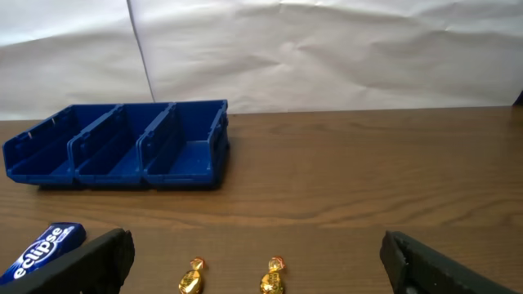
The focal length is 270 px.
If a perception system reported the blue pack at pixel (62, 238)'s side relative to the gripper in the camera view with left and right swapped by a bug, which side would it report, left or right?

right

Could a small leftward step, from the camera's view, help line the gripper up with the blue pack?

yes

